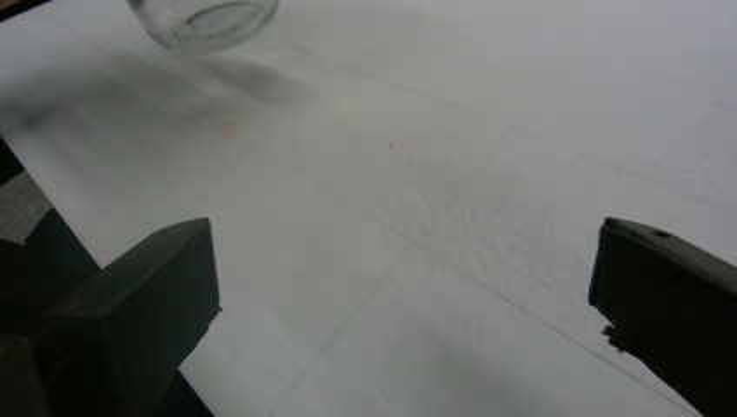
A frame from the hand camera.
Please tell me the depth of the spot at pixel (x=497, y=176) as seen from the camera.
(1) 30.3 cm
(2) 12.8 cm
(3) 19.7 cm
=> 3
Distance of the spot at pixel (x=230, y=73) relative to the spot at pixel (x=30, y=117)?
(1) 11.9 cm
(2) 16.7 cm
(3) 8.5 cm
=> 2
From where this photo was taken, how far away is the spot at pixel (x=230, y=73)?
(1) 29.6 cm
(2) 15.3 cm
=> 1
